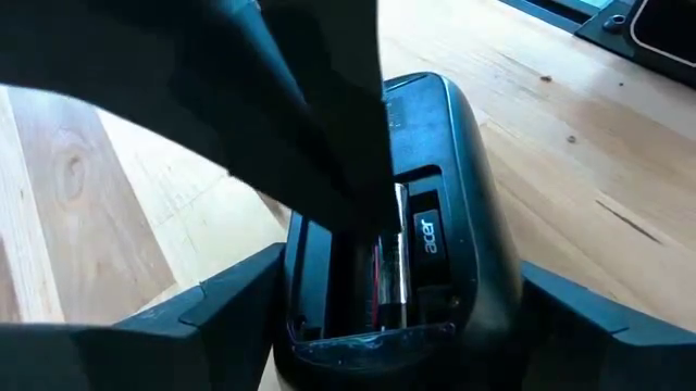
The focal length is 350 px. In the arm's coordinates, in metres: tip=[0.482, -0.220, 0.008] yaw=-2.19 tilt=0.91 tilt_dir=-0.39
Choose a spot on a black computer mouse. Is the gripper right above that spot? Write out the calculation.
Black computer mouse: pixel (457, 163)
Where the gripper would land: (383, 259)
Error right in the image ≈ 0.025 m
Error up in the image ≈ 0.014 m
Image right, in the arm's axes = (cos(yaw), sin(yaw)) = (cos(-2.19), sin(-2.19)) = (-0.580, -0.814)
Image up, in the arm's axes = (-sin(yaw), cos(yaw)) = (0.814, -0.580)
Move = error right × image right + error up × image up = 0.025 × (-0.580, -0.814) + 0.014 × (0.814, -0.580) = (-0.003, -0.028) m
Target = tip + move = (0.482, -0.220) + (-0.003, -0.028) = (0.479, -0.248) m
Length of the move = √((-0.003)² + (-0.028)²) = 0.028 m
Lined up (within 0.02 m)? 0.028 ≥ 0.02, so no
